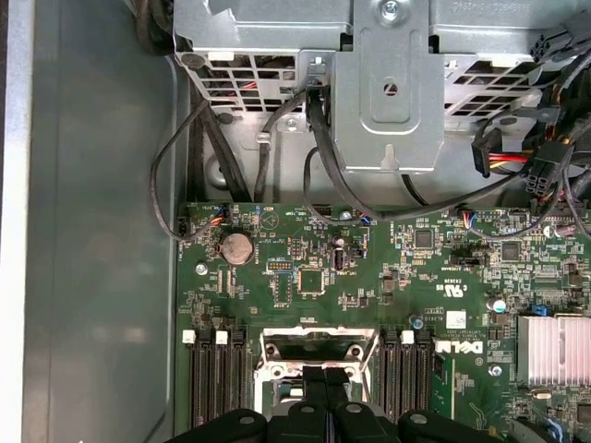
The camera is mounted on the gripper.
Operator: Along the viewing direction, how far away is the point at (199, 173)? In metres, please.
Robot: 0.259
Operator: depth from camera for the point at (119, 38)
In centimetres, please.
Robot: 16.3
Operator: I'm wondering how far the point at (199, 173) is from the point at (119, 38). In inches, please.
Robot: 4.2
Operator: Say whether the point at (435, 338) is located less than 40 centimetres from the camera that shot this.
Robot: yes
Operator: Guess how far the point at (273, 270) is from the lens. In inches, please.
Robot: 9.5
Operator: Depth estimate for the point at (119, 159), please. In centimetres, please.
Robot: 16.7
